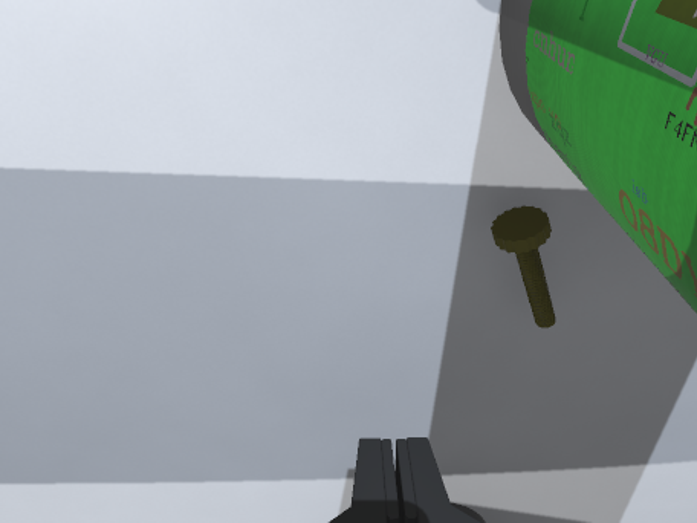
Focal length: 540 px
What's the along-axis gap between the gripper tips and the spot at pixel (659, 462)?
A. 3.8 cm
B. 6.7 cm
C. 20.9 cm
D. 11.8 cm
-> A
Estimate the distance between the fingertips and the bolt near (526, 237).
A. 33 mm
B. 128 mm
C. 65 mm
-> C
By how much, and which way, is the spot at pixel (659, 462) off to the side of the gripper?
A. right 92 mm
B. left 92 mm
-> A
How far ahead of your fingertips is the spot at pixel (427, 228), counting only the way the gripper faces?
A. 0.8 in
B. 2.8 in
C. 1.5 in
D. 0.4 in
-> D
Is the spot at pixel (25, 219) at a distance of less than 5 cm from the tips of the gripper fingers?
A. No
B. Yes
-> A
